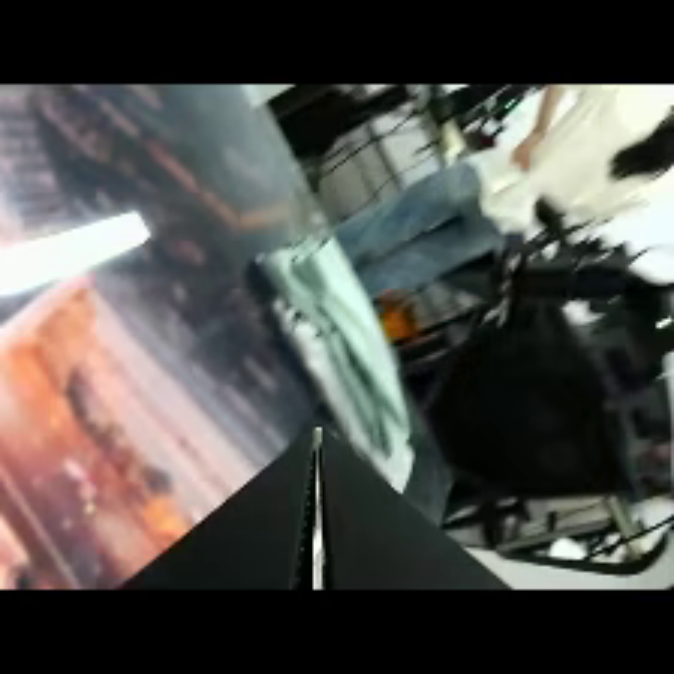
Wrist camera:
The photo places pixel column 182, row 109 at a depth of 0.920 metres.
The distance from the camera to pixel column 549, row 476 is 1.743 metres.
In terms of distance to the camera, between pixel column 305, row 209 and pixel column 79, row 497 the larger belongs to pixel column 305, row 209.
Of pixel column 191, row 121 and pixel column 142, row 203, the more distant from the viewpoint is pixel column 191, row 121.
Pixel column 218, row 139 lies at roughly 0.986 metres from the camera.
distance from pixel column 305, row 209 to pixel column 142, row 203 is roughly 0.448 metres
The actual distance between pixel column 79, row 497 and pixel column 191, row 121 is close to 0.560 metres.
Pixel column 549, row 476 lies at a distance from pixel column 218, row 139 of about 1.189 metres.
